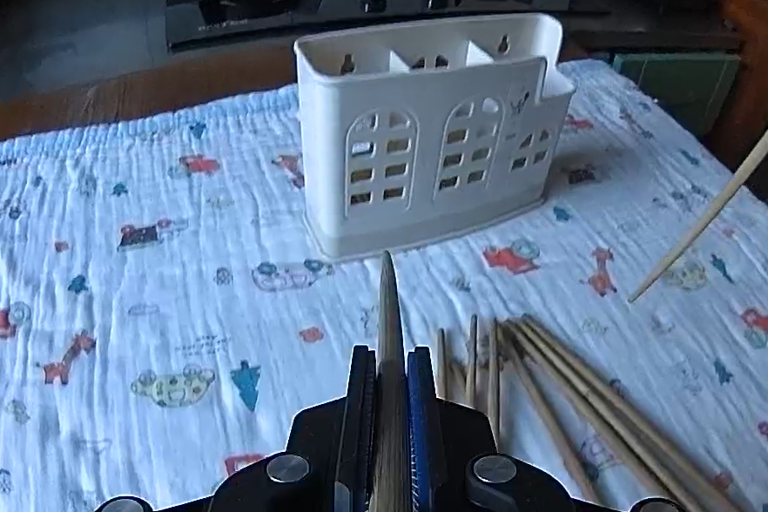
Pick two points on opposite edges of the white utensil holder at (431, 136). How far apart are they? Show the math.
Physical size ≈ 15.8 cm
Opposite edges: (421, 21), (451, 239)
Size in the image = √((451 - 421)² + (239 - 21)²) = 220 px
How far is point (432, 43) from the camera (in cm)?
35.4
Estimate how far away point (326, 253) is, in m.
0.374
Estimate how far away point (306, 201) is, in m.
0.380
